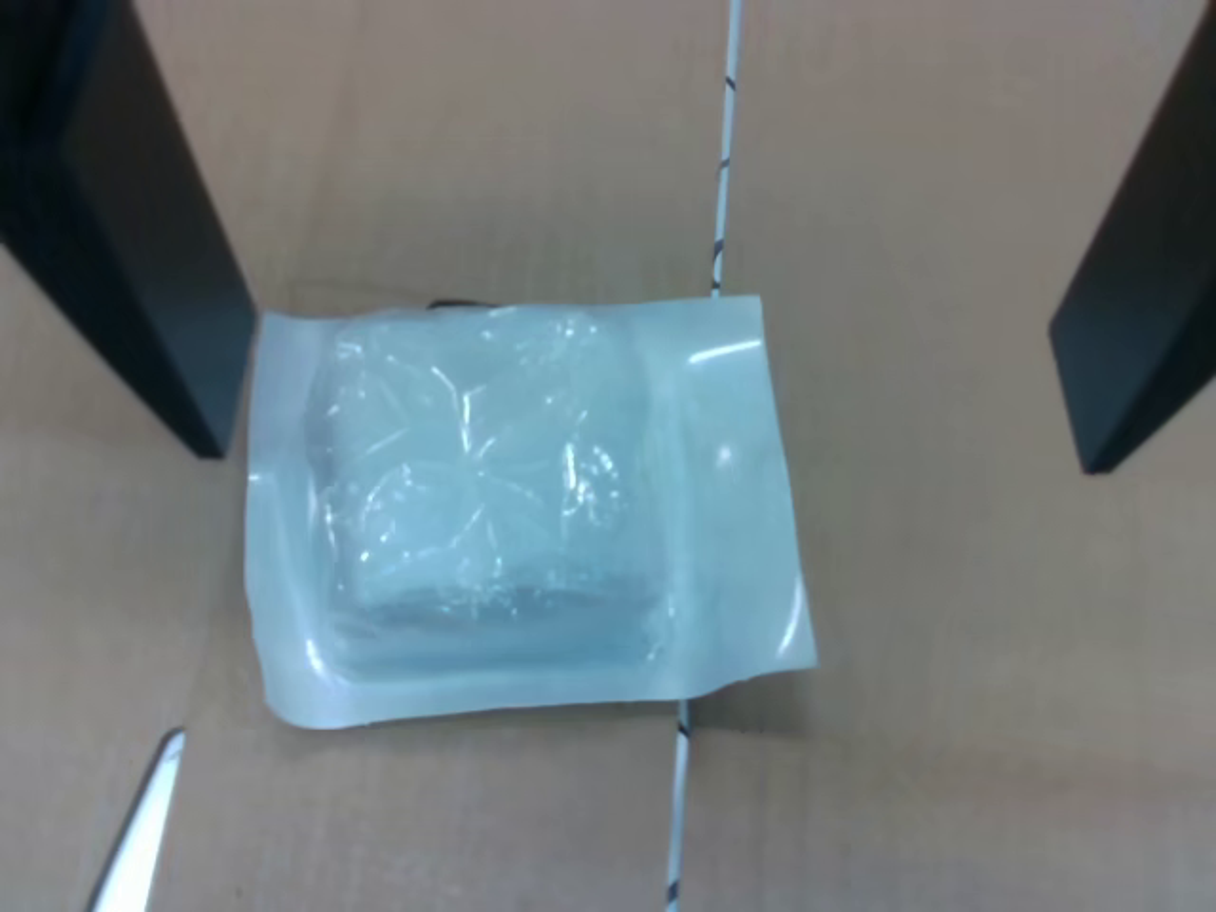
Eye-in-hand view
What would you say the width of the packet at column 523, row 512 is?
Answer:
Probably around 8.6 cm.
